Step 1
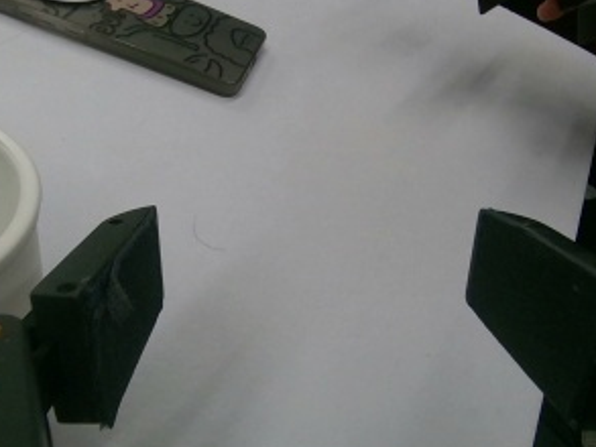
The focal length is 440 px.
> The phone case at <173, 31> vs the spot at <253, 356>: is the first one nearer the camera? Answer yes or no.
no
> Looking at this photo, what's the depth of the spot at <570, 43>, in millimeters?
About 495 mm.
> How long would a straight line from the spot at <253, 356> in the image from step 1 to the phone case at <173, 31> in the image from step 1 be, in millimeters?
About 212 mm.
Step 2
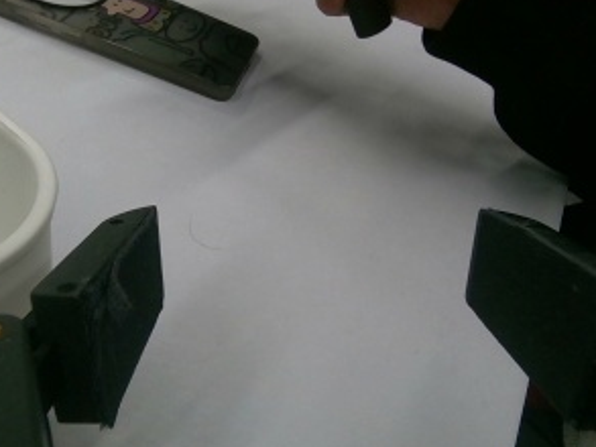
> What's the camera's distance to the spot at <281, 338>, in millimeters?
184 mm or so.
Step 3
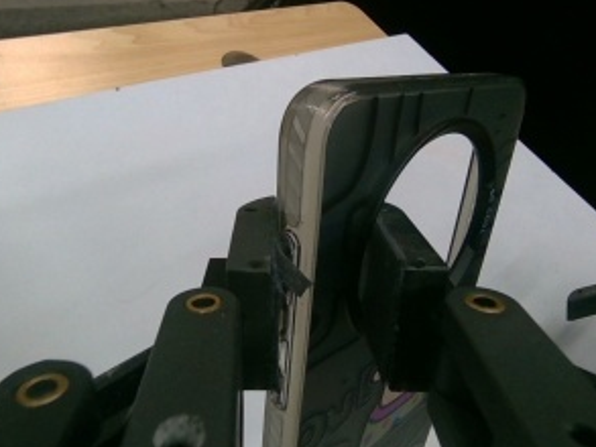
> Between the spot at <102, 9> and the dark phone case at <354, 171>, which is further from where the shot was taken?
The spot at <102, 9> is deeper.
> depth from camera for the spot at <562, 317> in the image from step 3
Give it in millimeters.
Its depth is about 386 mm.
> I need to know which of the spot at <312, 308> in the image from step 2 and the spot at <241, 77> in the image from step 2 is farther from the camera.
Looks like the spot at <241, 77> in the image from step 2.
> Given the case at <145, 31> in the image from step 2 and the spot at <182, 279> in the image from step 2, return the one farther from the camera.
The case at <145, 31> in the image from step 2 is the farther one.
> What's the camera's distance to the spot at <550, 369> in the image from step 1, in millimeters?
That's 82 mm.
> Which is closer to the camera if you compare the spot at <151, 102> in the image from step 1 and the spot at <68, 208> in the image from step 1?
Going with the spot at <68, 208> in the image from step 1.
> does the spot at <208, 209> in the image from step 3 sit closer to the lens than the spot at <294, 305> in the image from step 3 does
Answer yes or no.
no
